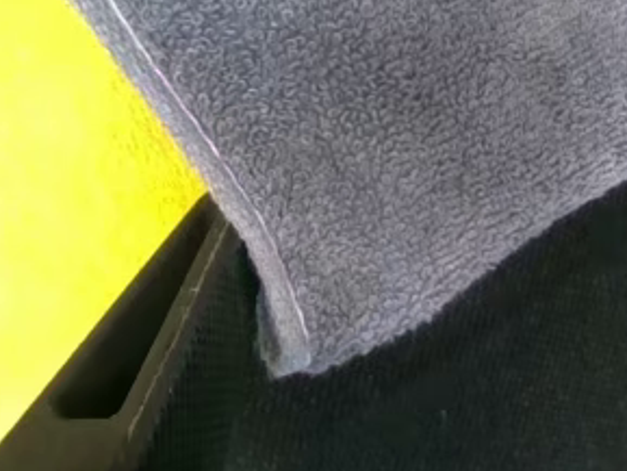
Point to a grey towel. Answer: (x=515, y=87)
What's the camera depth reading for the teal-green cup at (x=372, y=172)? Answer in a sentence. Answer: I can't answer that: there isn't a teal-green cup in the photo.
